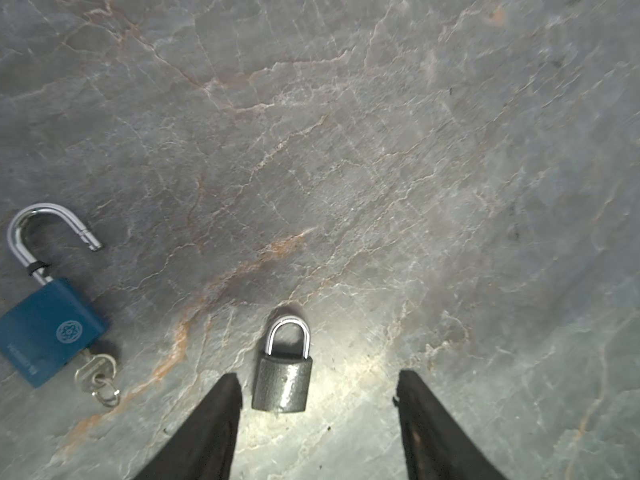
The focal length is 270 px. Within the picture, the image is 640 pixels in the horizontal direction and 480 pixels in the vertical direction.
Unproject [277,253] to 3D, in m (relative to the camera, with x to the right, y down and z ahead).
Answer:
(-0.027, 0.008, 0.169)

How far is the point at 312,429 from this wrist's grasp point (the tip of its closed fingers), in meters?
0.099

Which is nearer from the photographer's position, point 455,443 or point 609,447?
point 455,443

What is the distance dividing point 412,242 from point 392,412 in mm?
108

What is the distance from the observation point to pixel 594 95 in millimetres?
237

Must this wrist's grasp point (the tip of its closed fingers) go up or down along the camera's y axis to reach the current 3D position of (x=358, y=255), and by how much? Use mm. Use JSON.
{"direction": "up", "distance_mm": 40}

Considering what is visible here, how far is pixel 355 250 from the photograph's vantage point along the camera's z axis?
0.181m

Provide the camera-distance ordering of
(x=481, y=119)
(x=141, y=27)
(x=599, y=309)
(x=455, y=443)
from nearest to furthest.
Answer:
(x=455, y=443), (x=141, y=27), (x=481, y=119), (x=599, y=309)

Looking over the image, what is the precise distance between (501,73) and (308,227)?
0.637 ft

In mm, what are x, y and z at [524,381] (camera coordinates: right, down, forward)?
(155, 101, 209)

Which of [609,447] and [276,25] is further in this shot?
[609,447]

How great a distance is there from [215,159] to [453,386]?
21.6cm

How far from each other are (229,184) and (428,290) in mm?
150

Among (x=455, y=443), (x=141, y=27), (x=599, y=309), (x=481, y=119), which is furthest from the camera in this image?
(x=599, y=309)

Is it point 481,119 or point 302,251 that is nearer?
point 302,251

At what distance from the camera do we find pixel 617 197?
0.782 ft

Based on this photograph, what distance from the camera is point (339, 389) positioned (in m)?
0.176

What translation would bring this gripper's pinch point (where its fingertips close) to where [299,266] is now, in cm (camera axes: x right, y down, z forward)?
(-1.1, -3.4, 7.8)

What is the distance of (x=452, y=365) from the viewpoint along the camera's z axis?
19.5 centimetres

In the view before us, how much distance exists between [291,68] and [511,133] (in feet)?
0.578

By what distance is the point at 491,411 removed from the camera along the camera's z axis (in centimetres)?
20.1

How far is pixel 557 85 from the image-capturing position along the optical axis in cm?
22.7

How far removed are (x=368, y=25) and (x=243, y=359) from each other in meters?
0.225

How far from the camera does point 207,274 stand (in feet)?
0.523

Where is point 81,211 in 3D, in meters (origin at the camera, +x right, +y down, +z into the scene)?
(-0.132, -0.015, 0.146)

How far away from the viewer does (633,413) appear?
0.233 meters

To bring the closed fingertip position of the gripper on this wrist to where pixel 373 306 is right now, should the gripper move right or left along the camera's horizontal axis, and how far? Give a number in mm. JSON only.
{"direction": "right", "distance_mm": 39}
